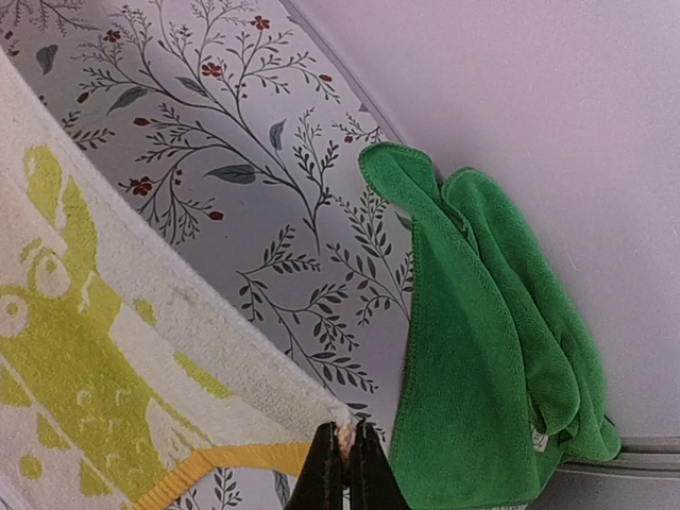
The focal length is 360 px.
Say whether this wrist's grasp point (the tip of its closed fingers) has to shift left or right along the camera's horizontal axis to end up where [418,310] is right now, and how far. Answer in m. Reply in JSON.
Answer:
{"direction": "right", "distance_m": 0.052}

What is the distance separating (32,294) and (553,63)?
33.8cm

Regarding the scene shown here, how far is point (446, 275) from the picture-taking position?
0.258 meters

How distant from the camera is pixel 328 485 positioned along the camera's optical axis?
6.3 cm

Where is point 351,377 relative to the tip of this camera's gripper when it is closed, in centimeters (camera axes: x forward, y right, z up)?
(12.3, 0.5, -2.6)

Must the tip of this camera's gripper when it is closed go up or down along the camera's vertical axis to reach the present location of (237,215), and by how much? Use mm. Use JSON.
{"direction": "up", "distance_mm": 75}

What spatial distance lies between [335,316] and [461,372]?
10.8 cm

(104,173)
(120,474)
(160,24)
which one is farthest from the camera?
(160,24)

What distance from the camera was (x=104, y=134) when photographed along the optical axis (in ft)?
0.620

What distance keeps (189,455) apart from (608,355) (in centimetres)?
32.6

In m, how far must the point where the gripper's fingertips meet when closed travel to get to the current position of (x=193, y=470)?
0.124

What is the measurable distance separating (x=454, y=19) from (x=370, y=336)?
23.1 cm

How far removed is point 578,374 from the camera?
24.8cm

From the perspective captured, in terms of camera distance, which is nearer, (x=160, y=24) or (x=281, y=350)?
(x=281, y=350)

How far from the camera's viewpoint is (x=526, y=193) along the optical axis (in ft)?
0.816

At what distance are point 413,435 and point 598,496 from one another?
0.815ft

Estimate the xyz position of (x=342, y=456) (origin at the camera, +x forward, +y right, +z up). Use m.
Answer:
(0.078, 0.000, -0.049)

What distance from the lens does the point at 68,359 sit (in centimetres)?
14.7

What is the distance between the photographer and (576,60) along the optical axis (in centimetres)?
17.1

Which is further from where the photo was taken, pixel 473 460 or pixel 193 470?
pixel 473 460

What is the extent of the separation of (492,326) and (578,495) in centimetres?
24.5

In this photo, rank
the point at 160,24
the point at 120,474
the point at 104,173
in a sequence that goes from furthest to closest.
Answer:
the point at 160,24
the point at 104,173
the point at 120,474

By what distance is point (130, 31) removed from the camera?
0.212 metres

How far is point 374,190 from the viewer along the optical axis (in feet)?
0.815

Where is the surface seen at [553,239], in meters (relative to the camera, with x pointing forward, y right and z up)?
(0.248, 0.164, 0.010)

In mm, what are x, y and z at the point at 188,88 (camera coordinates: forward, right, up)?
(222, -108, 115)

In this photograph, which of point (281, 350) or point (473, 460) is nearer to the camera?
point (281, 350)
